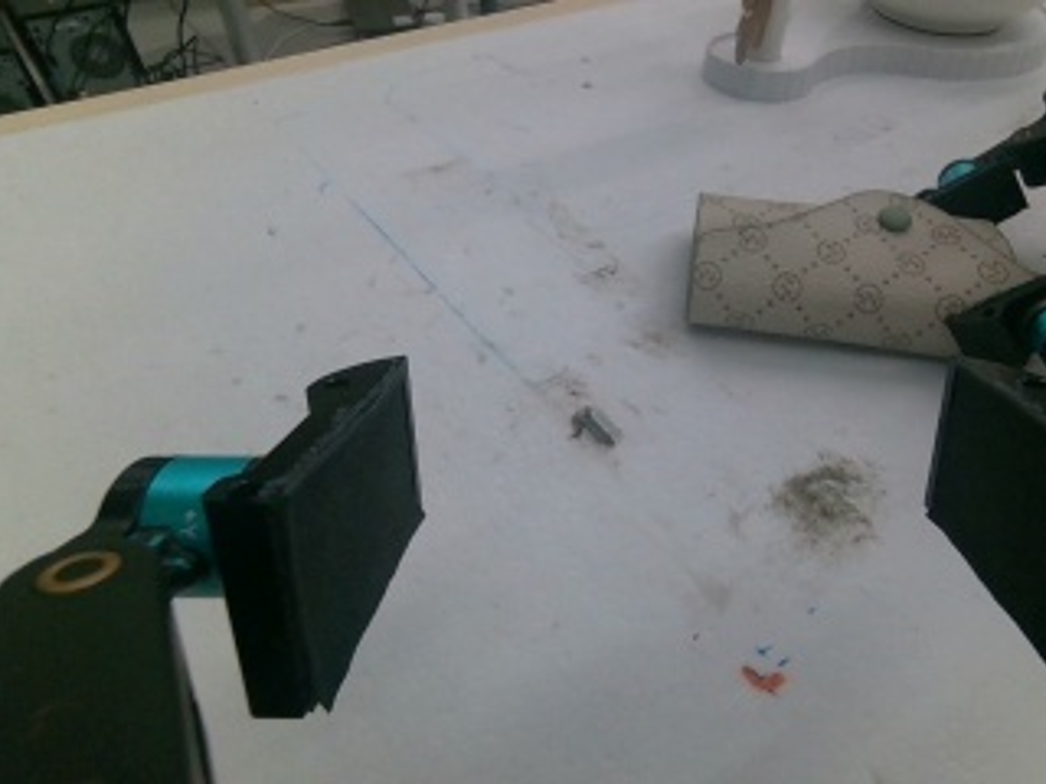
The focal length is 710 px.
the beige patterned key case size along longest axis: 96 mm
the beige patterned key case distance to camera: 222 mm
